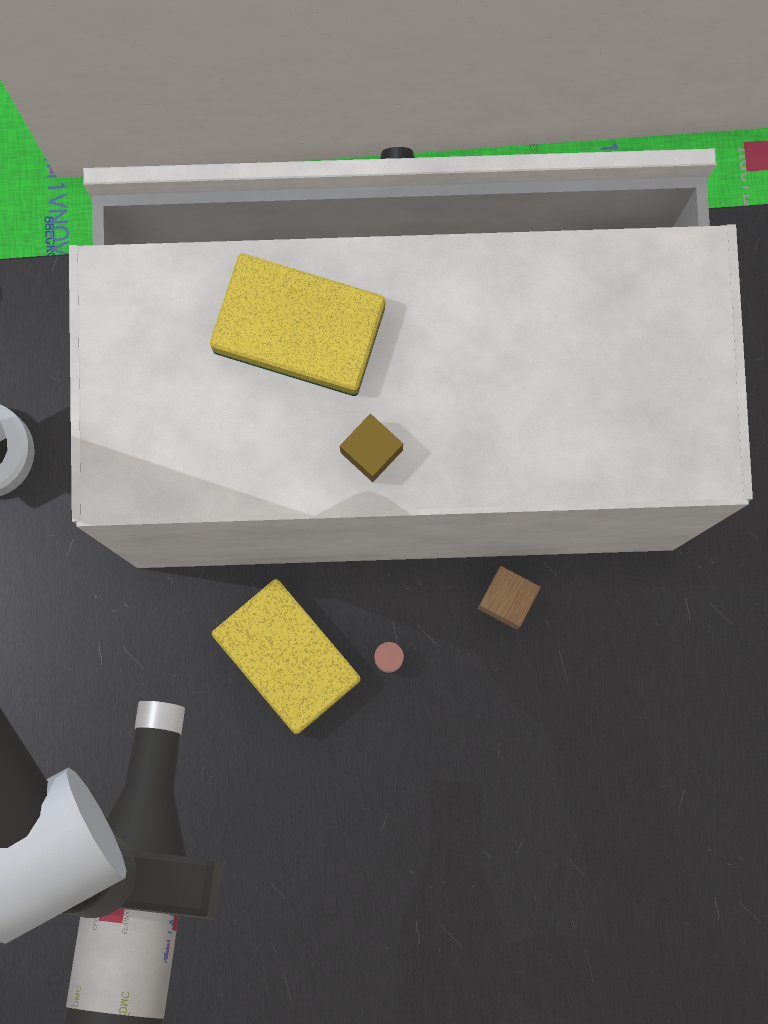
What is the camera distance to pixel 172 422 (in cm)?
119.4

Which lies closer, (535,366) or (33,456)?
(535,366)

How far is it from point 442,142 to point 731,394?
4.000 ft

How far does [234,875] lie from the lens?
145.5 centimetres

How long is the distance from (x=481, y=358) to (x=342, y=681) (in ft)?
1.165

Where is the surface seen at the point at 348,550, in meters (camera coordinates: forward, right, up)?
(1.401, -0.029, -0.031)

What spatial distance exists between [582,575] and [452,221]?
1.131ft

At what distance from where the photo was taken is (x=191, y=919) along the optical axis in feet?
4.757

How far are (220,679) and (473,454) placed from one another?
1.285ft

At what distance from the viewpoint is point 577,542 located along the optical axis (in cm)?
139.9

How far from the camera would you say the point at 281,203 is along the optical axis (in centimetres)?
125.6

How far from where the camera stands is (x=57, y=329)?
151.2cm

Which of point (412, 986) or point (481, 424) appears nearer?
point (481, 424)

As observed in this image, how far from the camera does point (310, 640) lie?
1.439 m

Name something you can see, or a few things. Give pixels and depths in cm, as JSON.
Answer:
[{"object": "sponge", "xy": [297, 324], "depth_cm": 117.7}]

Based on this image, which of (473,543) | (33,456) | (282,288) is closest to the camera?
(282,288)

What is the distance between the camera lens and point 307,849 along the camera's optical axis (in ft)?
4.783

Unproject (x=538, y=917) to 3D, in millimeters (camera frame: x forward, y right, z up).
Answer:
(1452, 129, -339)
